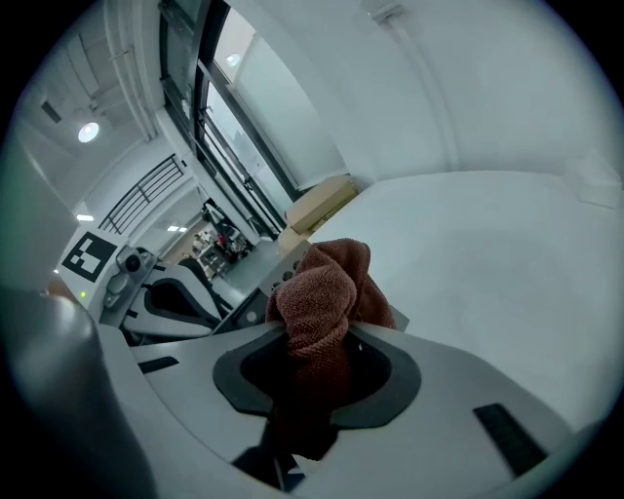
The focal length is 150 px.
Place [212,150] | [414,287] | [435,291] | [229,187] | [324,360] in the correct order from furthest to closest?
[229,187]
[212,150]
[414,287]
[435,291]
[324,360]

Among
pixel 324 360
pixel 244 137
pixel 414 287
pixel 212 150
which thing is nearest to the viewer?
pixel 324 360

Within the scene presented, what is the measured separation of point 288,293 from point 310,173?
1305 mm

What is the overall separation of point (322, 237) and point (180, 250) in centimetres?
487.9

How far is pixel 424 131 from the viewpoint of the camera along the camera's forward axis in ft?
0.951

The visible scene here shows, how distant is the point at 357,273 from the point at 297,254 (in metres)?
0.062

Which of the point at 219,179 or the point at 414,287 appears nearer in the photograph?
the point at 414,287

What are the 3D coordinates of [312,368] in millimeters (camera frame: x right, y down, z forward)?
(-3, 70, 70)

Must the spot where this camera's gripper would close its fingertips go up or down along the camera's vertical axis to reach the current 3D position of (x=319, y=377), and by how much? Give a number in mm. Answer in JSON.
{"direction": "down", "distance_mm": 24}

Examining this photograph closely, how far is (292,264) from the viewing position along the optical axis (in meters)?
0.138

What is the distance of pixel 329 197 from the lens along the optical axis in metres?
0.483

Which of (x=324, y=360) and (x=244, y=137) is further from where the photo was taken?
(x=244, y=137)

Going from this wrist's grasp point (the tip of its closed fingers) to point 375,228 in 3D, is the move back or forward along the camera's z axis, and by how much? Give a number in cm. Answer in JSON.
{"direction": "forward", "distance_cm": 19.7}

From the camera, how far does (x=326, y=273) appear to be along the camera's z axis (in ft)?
0.299

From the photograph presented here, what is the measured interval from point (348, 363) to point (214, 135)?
101.80 inches

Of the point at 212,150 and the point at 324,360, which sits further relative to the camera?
the point at 212,150

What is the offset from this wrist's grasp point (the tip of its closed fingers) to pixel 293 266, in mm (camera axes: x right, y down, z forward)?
(-15, -35, 32)

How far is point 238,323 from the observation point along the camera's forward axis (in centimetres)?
11.2

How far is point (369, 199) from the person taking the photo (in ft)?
1.400

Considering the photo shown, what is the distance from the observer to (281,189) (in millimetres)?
1610

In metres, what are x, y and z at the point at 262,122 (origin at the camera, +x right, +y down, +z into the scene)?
(-0.484, -1.119, 1.034)

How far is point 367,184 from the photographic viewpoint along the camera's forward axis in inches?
21.00

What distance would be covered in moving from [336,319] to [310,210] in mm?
455

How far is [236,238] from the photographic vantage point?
3.289m

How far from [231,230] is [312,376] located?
369.2cm

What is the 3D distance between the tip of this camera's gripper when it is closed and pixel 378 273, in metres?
0.152

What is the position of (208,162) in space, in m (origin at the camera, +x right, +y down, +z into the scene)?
(-2.422, -1.901, 2.563)
